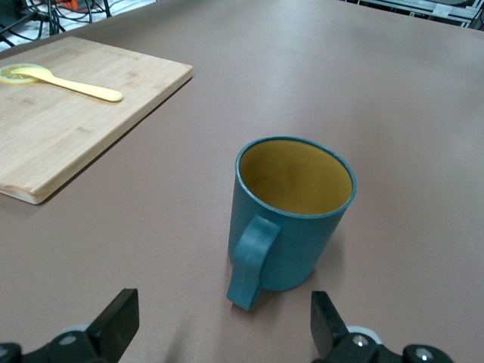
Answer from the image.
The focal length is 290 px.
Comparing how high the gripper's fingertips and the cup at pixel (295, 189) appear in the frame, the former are lower.
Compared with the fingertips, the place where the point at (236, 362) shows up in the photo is lower.
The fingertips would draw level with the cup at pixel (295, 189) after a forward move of 8.5 centimetres.
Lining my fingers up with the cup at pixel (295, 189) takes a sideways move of 5.3 centimetres right.
